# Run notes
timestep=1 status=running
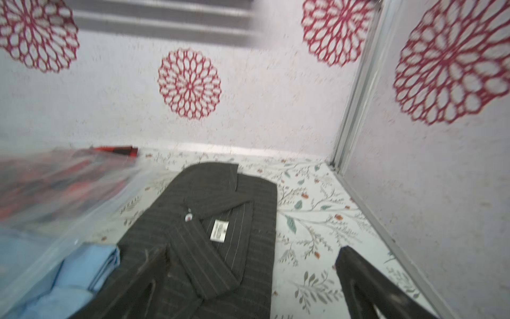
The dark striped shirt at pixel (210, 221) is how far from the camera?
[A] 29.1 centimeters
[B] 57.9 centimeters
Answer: [A] 29.1 centimeters
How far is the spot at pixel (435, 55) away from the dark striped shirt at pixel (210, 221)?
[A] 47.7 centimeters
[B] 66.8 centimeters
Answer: [A] 47.7 centimeters
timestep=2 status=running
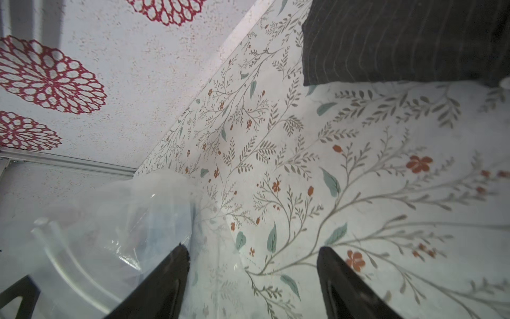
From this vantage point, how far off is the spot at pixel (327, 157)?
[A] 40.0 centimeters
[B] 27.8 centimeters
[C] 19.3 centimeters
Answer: [C] 19.3 centimeters
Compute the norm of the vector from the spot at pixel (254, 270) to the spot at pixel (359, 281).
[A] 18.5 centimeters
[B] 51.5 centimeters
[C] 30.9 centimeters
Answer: [A] 18.5 centimeters
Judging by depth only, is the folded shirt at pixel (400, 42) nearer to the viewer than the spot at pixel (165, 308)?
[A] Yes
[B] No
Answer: [B] No
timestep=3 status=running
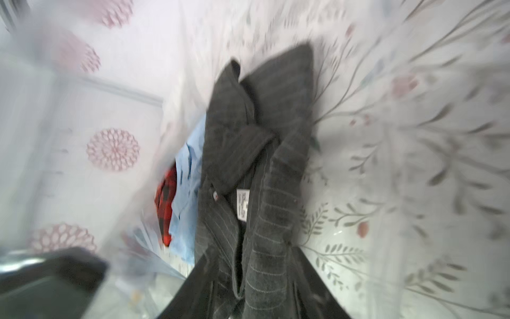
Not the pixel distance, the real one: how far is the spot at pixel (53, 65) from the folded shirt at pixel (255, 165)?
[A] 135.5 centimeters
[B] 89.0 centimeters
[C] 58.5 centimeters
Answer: [B] 89.0 centimeters
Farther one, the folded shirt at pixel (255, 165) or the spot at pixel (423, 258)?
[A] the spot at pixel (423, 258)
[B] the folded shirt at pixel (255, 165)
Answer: [B] the folded shirt at pixel (255, 165)
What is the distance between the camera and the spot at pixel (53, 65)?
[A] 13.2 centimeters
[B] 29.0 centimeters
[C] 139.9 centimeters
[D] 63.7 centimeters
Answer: [D] 63.7 centimeters
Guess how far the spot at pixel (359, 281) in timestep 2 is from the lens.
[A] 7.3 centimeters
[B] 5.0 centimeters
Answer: [A] 7.3 centimeters
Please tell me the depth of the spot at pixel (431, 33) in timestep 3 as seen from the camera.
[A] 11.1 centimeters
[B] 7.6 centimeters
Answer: [A] 11.1 centimeters
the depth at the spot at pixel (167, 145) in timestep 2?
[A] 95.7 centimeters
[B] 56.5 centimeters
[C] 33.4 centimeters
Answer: [B] 56.5 centimeters
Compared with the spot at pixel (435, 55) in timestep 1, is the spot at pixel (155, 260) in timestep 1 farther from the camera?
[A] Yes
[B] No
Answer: [B] No
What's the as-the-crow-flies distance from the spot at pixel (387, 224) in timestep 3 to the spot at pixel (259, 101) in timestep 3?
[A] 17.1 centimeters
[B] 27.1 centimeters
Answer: [A] 17.1 centimeters
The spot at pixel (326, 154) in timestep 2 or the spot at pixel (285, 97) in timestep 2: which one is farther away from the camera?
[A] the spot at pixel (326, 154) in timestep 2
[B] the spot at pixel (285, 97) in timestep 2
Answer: [B] the spot at pixel (285, 97) in timestep 2
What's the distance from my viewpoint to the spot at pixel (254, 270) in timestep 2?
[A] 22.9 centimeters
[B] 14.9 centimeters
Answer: [A] 22.9 centimeters
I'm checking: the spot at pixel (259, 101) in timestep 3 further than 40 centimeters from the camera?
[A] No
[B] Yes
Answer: [A] No
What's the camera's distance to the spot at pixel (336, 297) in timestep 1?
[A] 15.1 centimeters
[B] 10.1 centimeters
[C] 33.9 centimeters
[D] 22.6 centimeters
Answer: [D] 22.6 centimeters
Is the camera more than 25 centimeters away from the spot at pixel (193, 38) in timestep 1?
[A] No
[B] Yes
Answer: [B] Yes
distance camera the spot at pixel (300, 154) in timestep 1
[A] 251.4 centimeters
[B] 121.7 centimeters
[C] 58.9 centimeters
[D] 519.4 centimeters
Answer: [C] 58.9 centimeters
